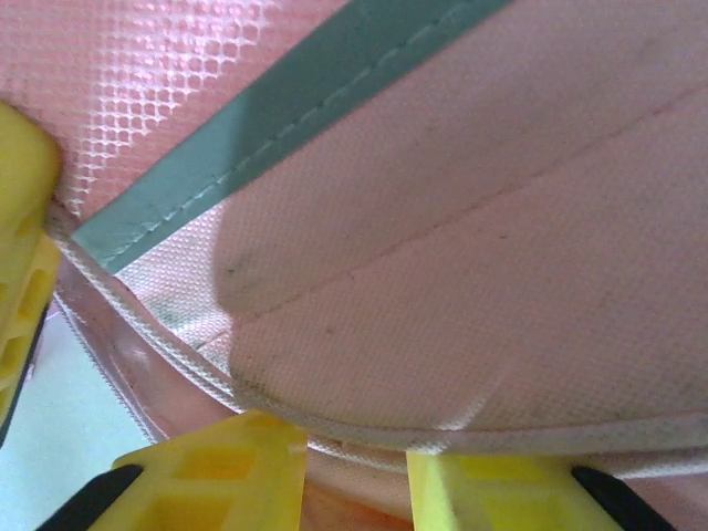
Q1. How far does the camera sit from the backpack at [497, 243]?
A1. About 6.2 cm

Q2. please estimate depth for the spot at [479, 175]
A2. About 6.0 cm

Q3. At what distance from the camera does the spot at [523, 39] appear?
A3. About 5.3 cm

